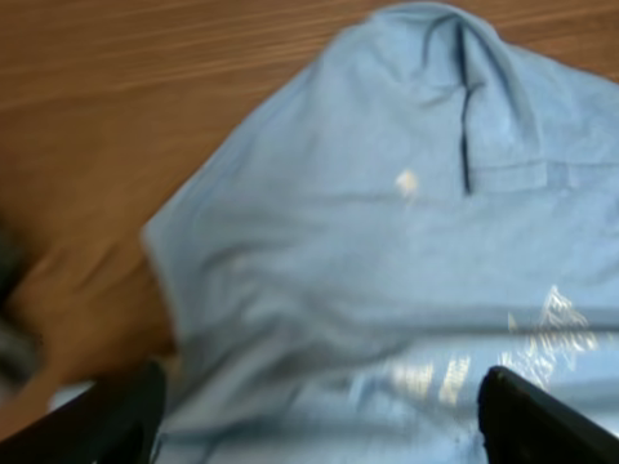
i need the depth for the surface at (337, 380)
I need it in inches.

Approximately 10.5 inches.

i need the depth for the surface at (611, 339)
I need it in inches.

Approximately 10.6 inches.

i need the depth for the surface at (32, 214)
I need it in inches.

Approximately 10.2 inches.

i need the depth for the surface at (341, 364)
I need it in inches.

Approximately 10.5 inches.

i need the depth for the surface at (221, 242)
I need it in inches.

Approximately 10.3 inches.

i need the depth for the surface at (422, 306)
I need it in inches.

Approximately 10.5 inches.

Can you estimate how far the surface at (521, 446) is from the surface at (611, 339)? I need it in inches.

Approximately 10.0 inches.

